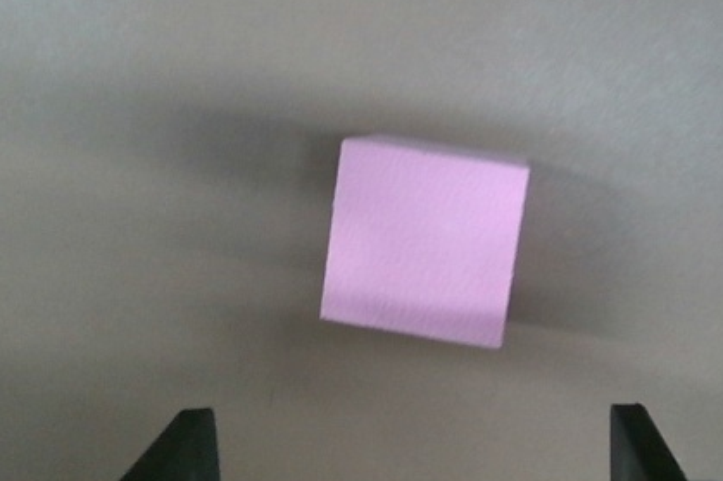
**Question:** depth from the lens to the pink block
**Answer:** ~8 inches

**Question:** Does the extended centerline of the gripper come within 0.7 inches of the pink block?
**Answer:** nope

